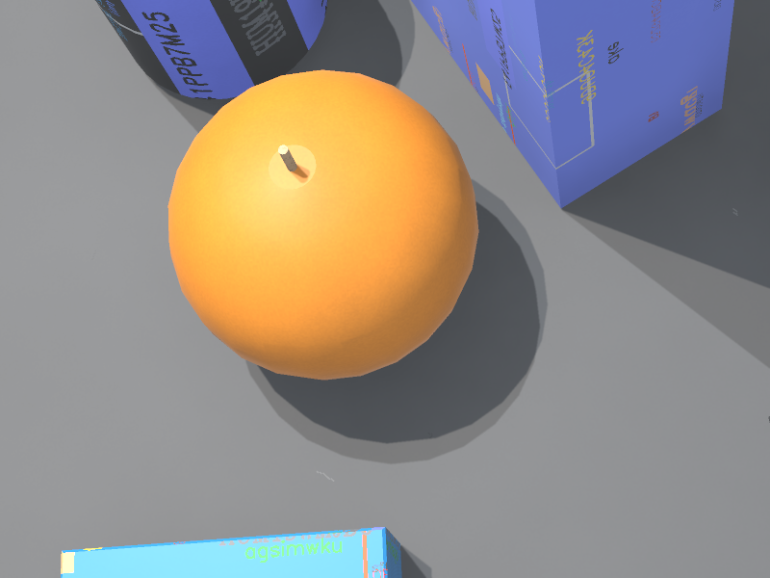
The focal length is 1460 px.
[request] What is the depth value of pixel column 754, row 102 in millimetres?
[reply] ~432 millimetres
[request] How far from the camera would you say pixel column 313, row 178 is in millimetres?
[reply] ~360 millimetres
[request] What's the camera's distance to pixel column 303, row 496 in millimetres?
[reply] ~414 millimetres
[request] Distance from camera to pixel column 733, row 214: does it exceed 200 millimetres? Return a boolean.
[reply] true
